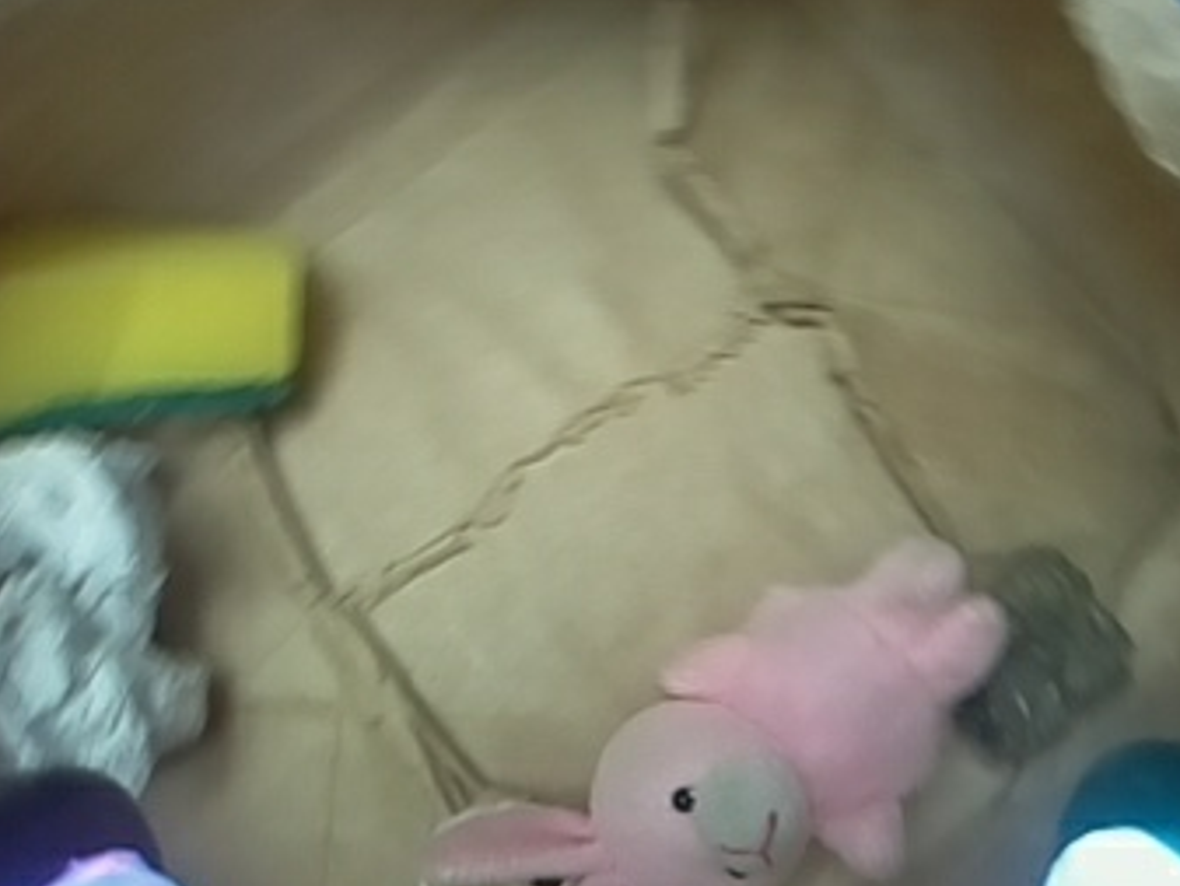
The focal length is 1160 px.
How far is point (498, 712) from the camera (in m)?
0.218
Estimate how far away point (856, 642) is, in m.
0.196
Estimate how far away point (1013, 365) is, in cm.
23.1
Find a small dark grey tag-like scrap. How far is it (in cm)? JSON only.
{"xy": [1048, 653], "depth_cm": 19.9}
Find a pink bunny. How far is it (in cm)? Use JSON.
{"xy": [758, 786], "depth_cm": 18.3}
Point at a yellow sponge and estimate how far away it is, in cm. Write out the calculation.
Pixel: (131, 323)
Endpoints: (114, 233), (131, 429)
Apparent span = sqrt((131 - 114)^2 + (429 - 233)^2) = 197 px
Actual span ≈ 3.3 cm
Depth = focal length * actual span / apparent span = 1160 * 3.3 / 197 = 19.4 cm
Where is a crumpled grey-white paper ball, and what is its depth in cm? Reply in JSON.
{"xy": [47, 600], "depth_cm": 17.7}
